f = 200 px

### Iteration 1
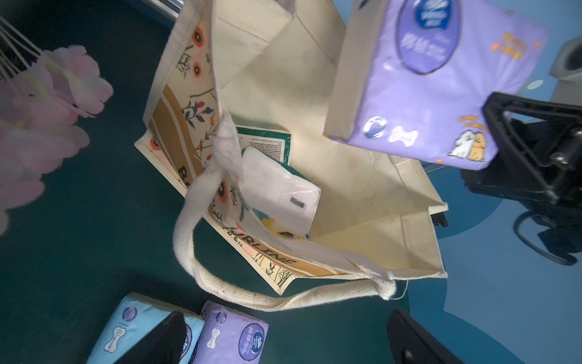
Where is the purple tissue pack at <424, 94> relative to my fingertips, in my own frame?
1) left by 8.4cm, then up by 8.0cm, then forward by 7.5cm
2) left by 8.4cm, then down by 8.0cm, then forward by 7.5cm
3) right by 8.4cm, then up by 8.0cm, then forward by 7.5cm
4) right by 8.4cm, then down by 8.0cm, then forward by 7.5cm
3) right by 8.4cm, then up by 8.0cm, then forward by 7.5cm
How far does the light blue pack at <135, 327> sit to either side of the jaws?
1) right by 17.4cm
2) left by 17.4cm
2) left by 17.4cm
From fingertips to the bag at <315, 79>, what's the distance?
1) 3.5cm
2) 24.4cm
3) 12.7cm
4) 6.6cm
2) 24.4cm

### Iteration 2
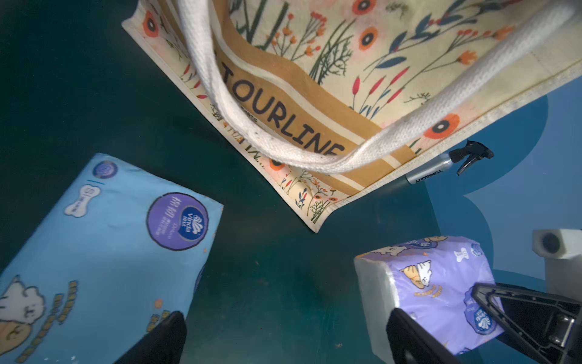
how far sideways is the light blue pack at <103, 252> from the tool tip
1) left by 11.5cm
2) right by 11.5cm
1) left by 11.5cm
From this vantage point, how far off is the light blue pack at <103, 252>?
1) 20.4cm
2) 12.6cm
2) 12.6cm
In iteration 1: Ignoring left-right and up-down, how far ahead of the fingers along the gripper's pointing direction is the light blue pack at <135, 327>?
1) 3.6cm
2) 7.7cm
2) 7.7cm
